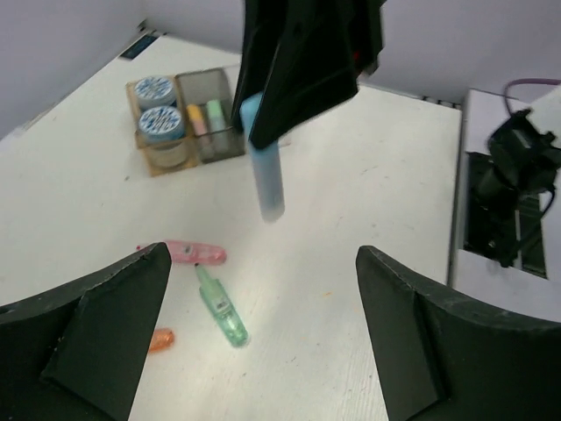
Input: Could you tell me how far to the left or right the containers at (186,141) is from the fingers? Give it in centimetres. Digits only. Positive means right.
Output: -12.4
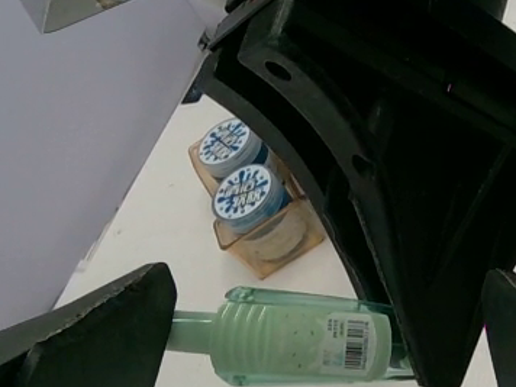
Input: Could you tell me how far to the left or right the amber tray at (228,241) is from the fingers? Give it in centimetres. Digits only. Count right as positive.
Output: -9.8
